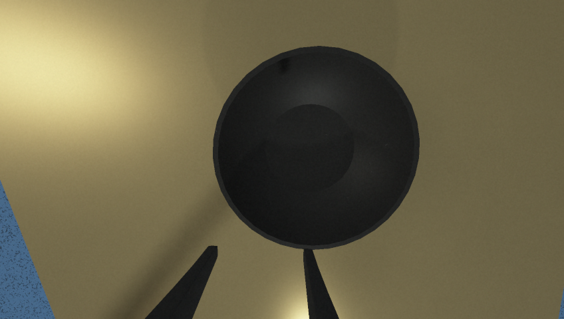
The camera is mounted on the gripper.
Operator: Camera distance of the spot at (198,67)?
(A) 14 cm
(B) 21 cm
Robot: A
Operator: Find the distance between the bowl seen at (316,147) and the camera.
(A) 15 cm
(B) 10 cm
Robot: A
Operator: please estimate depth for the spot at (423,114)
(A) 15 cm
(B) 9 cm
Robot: A
